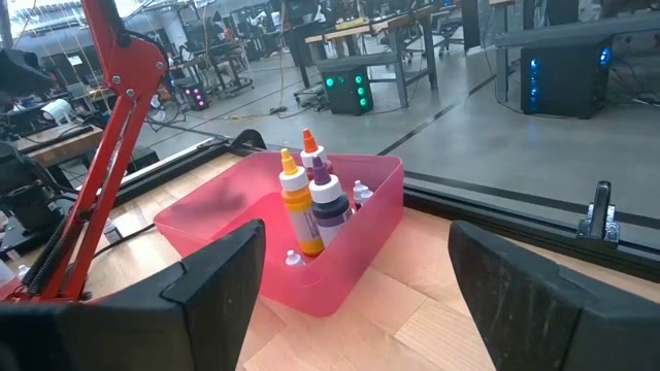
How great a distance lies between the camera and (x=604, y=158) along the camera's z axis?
5.483 feet

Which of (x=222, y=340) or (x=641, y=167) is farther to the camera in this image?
(x=641, y=167)

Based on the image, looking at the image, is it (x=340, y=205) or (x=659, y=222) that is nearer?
(x=340, y=205)

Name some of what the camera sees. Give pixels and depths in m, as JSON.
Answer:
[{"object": "tray", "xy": [328, 284], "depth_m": 0.283}]

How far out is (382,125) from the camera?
105.19 inches

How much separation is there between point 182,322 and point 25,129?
2.08m

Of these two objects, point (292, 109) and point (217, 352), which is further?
point (292, 109)

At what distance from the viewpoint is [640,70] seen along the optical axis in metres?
2.36

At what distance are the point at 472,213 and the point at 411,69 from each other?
325.6 cm

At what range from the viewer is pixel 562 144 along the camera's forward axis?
187.3 centimetres

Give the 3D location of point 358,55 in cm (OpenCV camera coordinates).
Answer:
(27.1, -127.6, 322.6)

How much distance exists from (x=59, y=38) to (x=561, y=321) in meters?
4.19

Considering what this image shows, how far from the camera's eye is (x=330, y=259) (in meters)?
0.28

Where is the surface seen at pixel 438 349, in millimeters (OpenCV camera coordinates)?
(78, 118, 239)

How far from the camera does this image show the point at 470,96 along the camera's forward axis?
2886 mm

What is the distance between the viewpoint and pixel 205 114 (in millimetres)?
3697

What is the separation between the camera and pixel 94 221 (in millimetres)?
262

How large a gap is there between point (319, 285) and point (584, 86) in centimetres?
239.7
